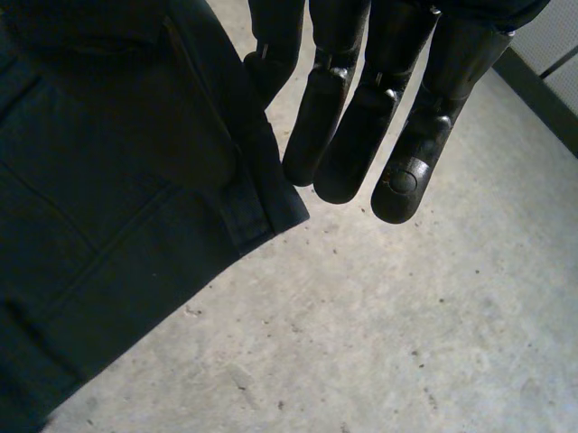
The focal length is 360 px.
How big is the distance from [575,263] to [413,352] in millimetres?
568

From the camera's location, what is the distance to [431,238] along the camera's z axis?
72.5cm

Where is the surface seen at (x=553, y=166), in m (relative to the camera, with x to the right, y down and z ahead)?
(0.760, -0.134, 1.001)

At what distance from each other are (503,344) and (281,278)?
18.58 inches

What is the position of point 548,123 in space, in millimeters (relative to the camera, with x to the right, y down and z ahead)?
(836, -288, 1120)

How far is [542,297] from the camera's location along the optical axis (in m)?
0.785

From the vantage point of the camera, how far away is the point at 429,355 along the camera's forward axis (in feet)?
2.038

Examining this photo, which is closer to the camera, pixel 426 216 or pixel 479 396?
pixel 479 396

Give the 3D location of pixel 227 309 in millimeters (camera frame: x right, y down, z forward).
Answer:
(-91, 149, 550)

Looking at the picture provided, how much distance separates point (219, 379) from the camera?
0.506m

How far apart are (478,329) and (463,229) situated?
8.43 inches

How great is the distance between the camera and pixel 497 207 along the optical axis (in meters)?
0.852

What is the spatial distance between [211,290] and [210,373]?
0.120 metres

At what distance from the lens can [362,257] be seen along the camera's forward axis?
0.655 meters

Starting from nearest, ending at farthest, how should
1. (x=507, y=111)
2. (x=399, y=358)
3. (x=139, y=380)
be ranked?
(x=139, y=380) → (x=399, y=358) → (x=507, y=111)

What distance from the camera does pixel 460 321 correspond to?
67.3cm

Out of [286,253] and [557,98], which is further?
[557,98]

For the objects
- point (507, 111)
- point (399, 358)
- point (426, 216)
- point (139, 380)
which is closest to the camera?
point (139, 380)

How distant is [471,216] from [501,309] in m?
0.211

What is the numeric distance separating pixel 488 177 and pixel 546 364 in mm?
435

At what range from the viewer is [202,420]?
0.476m

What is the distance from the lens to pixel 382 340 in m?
0.603

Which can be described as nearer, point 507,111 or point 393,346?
point 393,346
